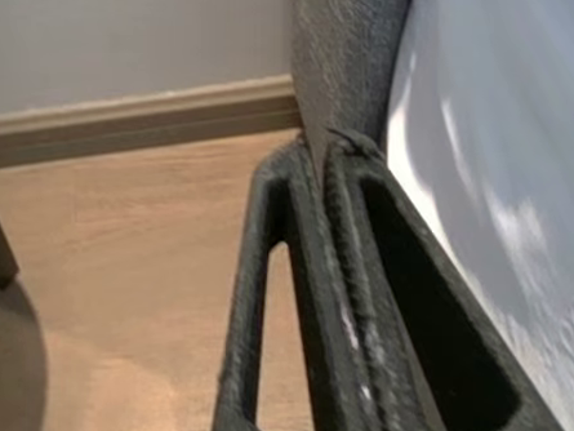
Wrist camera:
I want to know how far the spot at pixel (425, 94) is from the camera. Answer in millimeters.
447
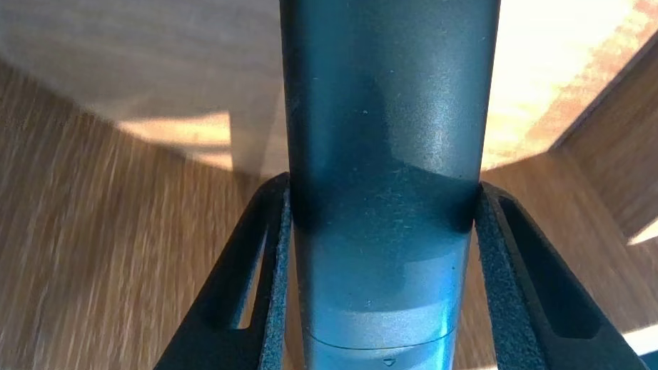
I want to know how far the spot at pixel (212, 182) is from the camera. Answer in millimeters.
207
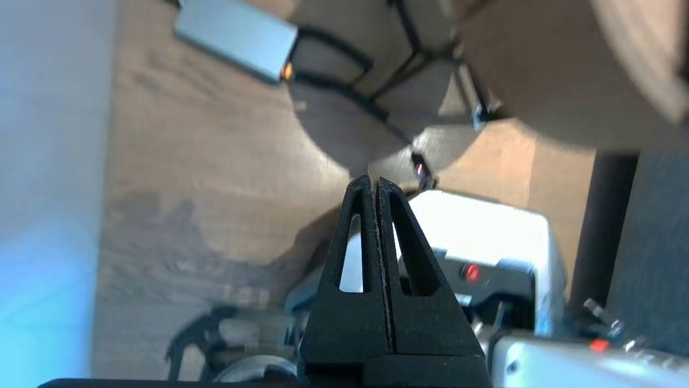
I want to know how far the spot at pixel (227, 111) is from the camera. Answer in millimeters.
751
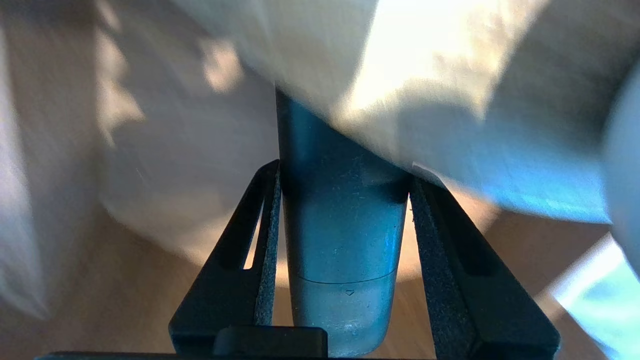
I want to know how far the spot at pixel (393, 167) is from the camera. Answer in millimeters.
119
